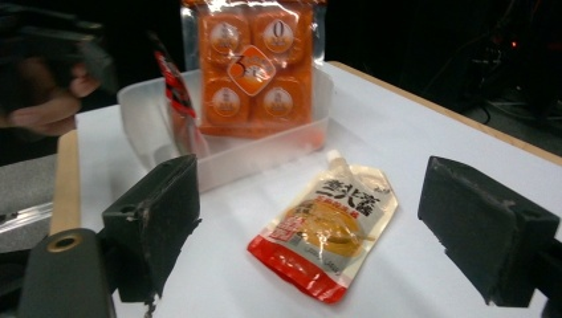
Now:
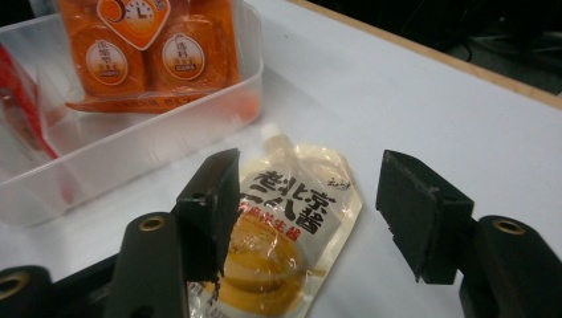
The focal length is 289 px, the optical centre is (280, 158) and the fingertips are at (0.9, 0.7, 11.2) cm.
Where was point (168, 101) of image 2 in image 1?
[260, 130]
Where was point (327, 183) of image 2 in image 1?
[374, 189]
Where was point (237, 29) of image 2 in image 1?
[314, 87]
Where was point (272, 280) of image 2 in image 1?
[343, 237]
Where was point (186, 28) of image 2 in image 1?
[283, 84]
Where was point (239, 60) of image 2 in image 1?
[313, 107]
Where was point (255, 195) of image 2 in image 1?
[327, 192]
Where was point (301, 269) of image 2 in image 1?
[360, 235]
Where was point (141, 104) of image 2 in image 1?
[240, 131]
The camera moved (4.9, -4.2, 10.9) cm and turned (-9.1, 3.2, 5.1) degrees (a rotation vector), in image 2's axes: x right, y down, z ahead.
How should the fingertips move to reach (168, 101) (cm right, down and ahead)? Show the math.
Match in image 1: (260, 130)
Lens distortion: small
Corrected for the turn = (260, 130) rotated by (9.1, -3.2, -5.1) degrees = (238, 85)
Shift in x = 238 - 168 = 70 px
Pixels from centre = 238 - 280 = -42 px
Depth = (focal length * move right - pixels from centre * move ahead) / shift = (289 * 4.9 - (-42) * 10.9) / 70 = (1416.1 - (-457.8)) / 70 = 1873.9 / 70 = 26.8 cm
Right of the camera = (x - centre x) * depth / focal length = (168 - 280) * 26.8 / 289 = -10.4 cm
Down from the camera = (y - centre y) * depth / focal length = (101 - 158) * 26.8 / 289 = -5.3 cm
From the fingertips = (right, down, depth) - fingertips = (-10.4, -5.3, 26.8) - (0.9, 0.7, 11.2) = (-11.3, -6.0, 15.6) cm
Is that point where the fingertips would close? no
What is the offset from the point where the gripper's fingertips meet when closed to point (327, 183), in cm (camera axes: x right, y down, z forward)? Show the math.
Match in image 1: (374, 189)
Lens distortion: small
Corrected for the turn = (374, 189) rotated by (9.1, -3.2, -5.1) degrees = (357, 135)
Shift in y = 135 - 183 = -48 px
Pixels from centre = 135 - 158 = -23 px
Depth = (focal length * move down - pixels from centre * move ahead) / shift = (289 * (-4.2) - (-23) * 10.9) / (-48) = (-1213.8 - (-250.7)) / (-48) = -963.1 / (-48) = 20.1 cm
Right of the camera = (x - centre x) * depth / focal length = (327 - 280) * 20.1 / 289 = 3.3 cm
Down from the camera = (y - centre y) * depth / focal length = (183 - 158) * 20.1 / 289 = 1.7 cm
From the fingertips = (right, down, depth) - fingertips = (3.3, 1.7, 20.1) - (0.9, 0.7, 11.2) = (2.4, 1.0, 8.9) cm
Is that point where the fingertips would close? no
